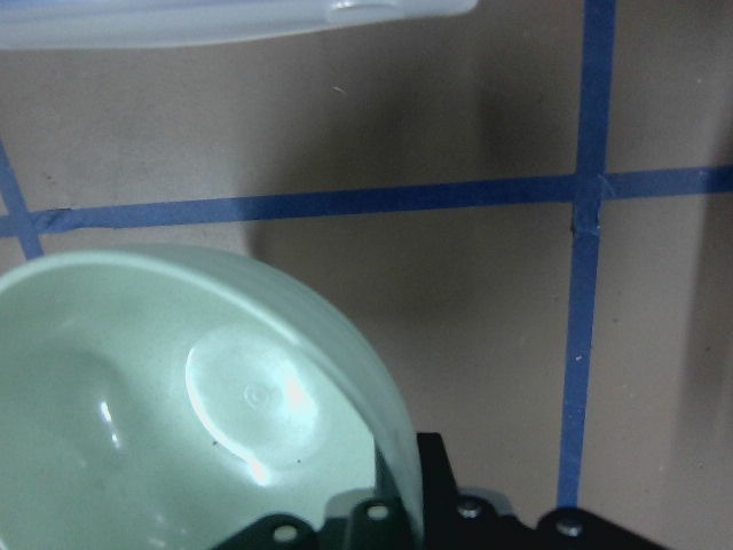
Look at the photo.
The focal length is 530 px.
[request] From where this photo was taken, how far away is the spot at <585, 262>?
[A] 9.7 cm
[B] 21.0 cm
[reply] [B] 21.0 cm
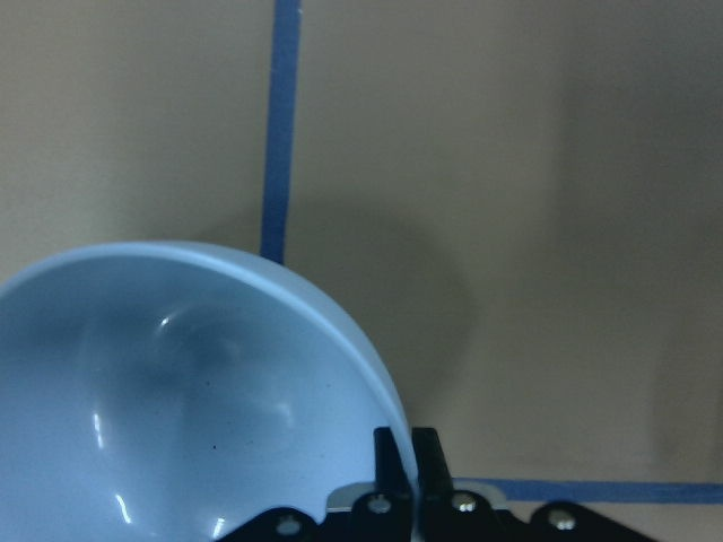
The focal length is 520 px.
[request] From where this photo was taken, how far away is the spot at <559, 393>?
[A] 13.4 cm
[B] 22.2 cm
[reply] [B] 22.2 cm
